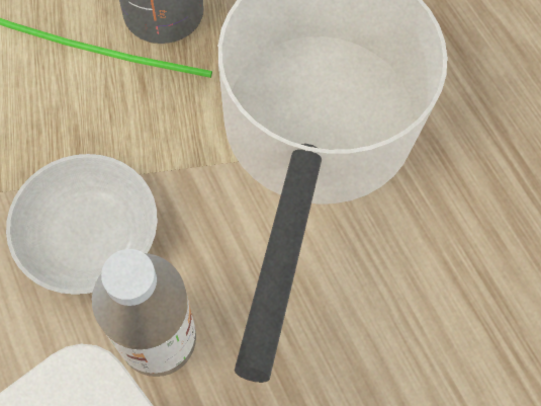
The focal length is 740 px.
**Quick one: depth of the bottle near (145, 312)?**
0.432 metres

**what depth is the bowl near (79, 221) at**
0.591 metres

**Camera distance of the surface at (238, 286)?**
0.579 metres

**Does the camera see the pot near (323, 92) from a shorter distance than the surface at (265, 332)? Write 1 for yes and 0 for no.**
0

